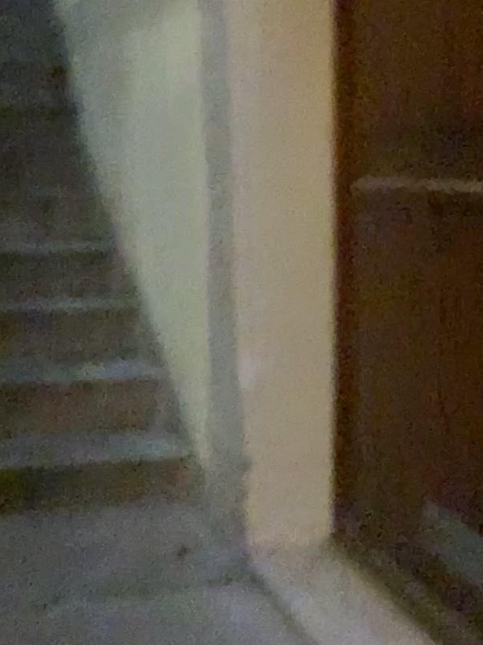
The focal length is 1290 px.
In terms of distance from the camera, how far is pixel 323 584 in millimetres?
2875

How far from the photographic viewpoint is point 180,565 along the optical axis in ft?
9.88

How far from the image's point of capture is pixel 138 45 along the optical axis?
4028 mm

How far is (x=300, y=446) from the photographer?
10.2ft

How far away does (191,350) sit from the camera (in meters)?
3.66

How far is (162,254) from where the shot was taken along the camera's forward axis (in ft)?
12.7

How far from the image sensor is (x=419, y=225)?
271 cm

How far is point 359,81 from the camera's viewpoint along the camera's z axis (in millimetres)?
3076
